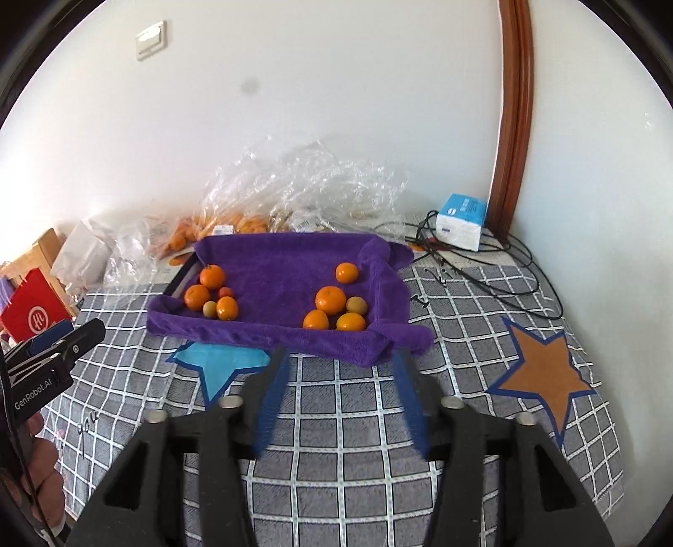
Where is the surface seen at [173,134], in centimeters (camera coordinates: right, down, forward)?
(-38.5, -34.8, 42.3)

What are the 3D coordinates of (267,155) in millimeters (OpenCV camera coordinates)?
(-157, -275, 481)

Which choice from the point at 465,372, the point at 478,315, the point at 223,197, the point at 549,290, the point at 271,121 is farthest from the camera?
the point at 223,197

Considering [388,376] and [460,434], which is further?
[388,376]

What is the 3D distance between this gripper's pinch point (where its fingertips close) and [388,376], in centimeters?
16.3

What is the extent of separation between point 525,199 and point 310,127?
0.501 meters

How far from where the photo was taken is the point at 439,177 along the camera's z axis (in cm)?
52.6

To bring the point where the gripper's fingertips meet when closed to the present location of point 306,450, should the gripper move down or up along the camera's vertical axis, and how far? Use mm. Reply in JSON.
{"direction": "down", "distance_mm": 121}

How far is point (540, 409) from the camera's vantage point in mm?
207

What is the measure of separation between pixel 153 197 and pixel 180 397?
0.537m

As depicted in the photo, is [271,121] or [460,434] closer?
[460,434]

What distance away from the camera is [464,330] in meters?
0.307

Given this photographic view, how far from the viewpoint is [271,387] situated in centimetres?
8.4

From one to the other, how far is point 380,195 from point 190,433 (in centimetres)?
48.2

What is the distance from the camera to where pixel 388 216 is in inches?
19.44

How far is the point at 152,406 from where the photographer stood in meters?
0.230

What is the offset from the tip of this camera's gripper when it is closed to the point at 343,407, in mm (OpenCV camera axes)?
(0, 88, 118)

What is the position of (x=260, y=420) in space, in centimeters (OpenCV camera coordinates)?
(-2.5, 4.1, 7.0)

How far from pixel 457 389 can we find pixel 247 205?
49.3 centimetres

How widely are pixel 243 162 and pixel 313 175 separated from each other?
0.461 ft

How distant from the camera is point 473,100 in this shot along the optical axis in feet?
1.325

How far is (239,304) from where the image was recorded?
0.358m

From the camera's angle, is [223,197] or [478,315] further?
[223,197]

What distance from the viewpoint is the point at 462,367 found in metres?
0.264

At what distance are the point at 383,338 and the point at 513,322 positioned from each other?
0.202m

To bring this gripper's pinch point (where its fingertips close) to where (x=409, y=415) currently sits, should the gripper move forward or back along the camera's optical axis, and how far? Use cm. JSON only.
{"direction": "back", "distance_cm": 5.0}

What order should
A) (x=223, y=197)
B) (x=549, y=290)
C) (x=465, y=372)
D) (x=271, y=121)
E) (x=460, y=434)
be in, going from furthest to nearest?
1. (x=223, y=197)
2. (x=271, y=121)
3. (x=549, y=290)
4. (x=465, y=372)
5. (x=460, y=434)
